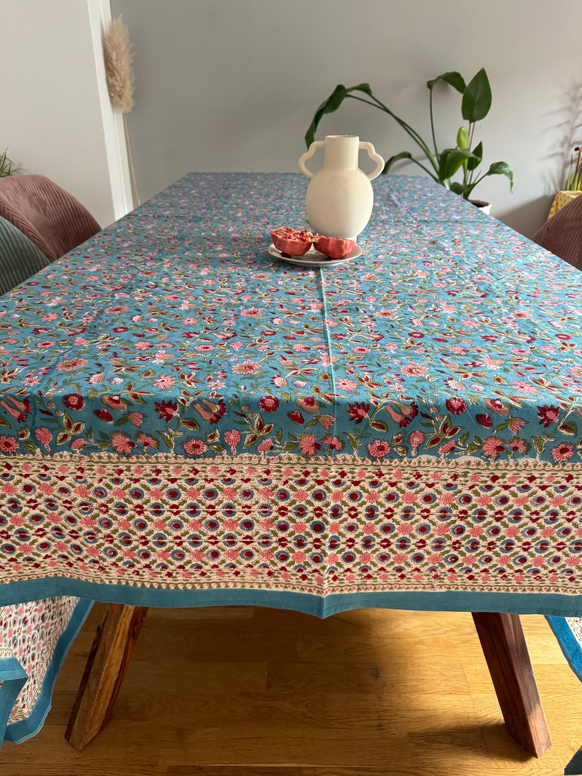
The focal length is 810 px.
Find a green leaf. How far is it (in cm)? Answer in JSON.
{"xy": [332, 106], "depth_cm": 338.7}
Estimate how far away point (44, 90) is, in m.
3.243
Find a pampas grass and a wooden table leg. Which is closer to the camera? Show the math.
Pampas grass: at (120, 78), depth ~ 335.0 cm
Wooden table leg: at (105, 672), depth ~ 163.7 cm
Depths: 163.7 < 335.0
Answer: wooden table leg
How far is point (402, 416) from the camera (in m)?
1.314
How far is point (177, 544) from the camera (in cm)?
138.7
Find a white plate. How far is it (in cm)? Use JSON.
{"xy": [314, 257], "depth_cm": 183.3}
